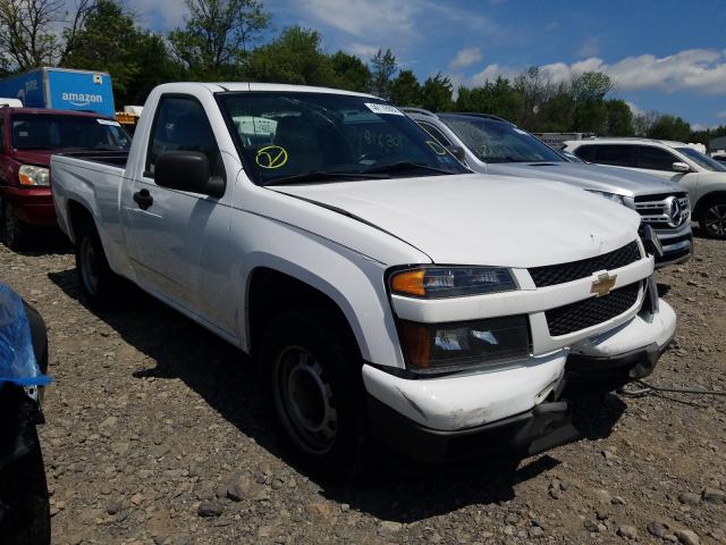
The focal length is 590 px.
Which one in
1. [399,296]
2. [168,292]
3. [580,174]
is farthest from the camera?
[580,174]

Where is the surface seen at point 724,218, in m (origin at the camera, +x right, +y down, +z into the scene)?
(6.22, -0.93, 10.23)

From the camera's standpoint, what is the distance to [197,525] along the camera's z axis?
2.52 meters

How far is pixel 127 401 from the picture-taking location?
3594 millimetres

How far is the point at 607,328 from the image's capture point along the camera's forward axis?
2.58 meters

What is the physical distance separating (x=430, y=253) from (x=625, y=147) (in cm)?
976

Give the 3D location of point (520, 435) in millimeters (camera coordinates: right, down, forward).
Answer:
(587, 608, 2221)

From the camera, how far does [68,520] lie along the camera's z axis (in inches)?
100

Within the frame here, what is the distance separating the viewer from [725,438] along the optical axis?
10.5 feet

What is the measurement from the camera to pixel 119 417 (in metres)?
3.41

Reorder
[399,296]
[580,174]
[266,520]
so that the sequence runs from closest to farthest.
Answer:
[399,296] < [266,520] < [580,174]

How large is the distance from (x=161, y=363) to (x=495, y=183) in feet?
8.41

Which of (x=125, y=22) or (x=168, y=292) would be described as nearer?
(x=168, y=292)

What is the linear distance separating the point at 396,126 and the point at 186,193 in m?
1.40

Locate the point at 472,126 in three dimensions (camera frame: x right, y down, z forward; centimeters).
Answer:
(131, -174, 710)

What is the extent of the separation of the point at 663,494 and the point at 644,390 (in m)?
1.11

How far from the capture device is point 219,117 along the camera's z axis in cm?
326

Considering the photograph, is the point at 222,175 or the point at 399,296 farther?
the point at 222,175

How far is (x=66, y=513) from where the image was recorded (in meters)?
2.59

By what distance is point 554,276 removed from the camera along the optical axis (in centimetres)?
236

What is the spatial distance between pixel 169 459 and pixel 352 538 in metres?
1.10

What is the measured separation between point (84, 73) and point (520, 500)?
54.7 ft

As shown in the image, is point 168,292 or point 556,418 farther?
point 168,292
